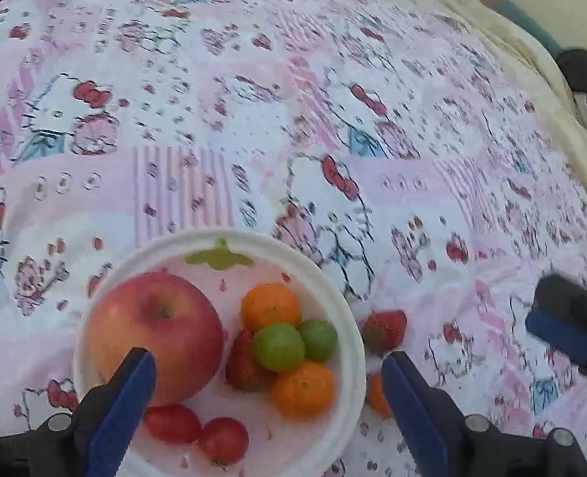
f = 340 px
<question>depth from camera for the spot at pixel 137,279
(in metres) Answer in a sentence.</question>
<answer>The spot at pixel 137,279 has a depth from the camera of 0.170 m.</answer>
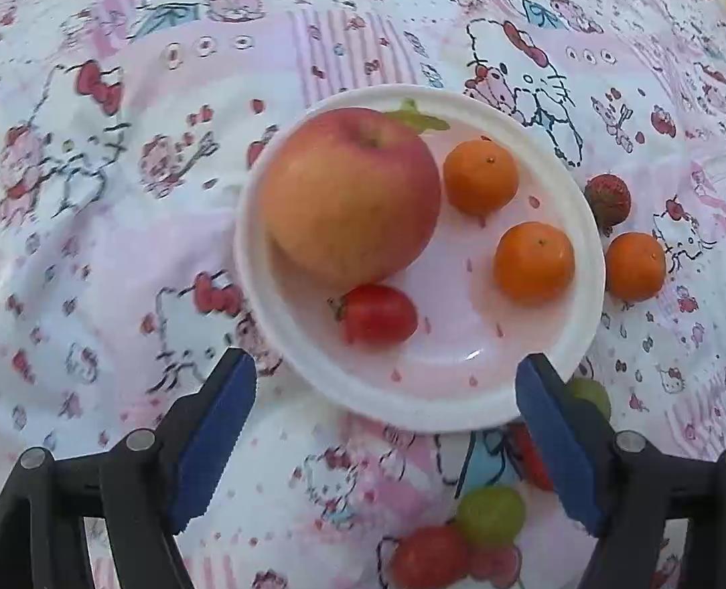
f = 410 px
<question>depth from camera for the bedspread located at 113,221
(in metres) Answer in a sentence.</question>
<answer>The bedspread located at 113,221 has a depth from the camera of 0.185 m.</answer>
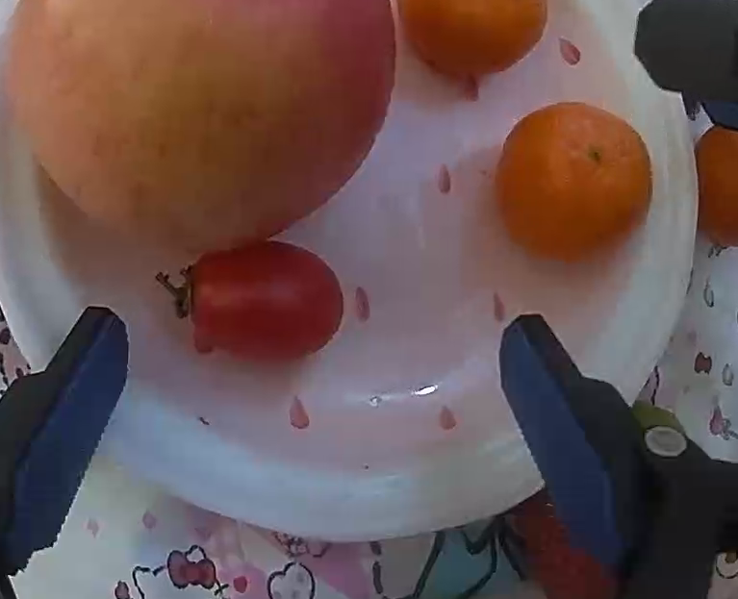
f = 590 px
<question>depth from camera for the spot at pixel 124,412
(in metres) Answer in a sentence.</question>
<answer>The spot at pixel 124,412 has a depth from the camera of 0.118 m.</answer>
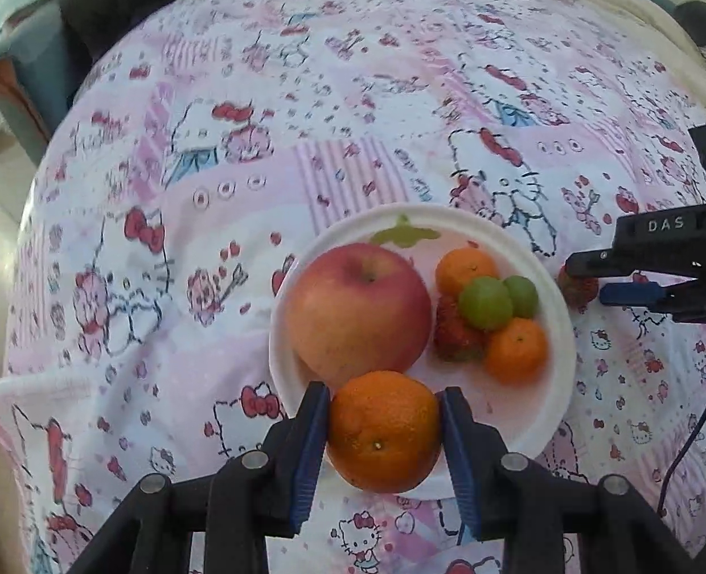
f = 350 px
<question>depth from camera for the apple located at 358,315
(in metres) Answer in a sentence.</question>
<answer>The apple located at 358,315 has a depth from the camera of 0.162 m.</answer>
